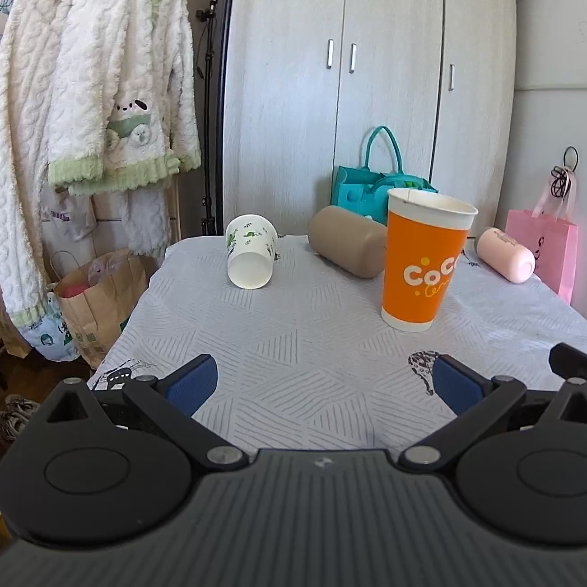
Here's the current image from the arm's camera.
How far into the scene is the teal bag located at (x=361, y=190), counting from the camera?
86.9 centimeters, roughly.
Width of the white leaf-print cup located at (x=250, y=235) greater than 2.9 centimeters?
Yes
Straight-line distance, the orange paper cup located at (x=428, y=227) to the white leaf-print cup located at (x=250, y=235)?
21.1 centimeters or so.
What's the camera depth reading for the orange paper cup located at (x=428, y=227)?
It's roughly 28.4 centimeters from the lens.
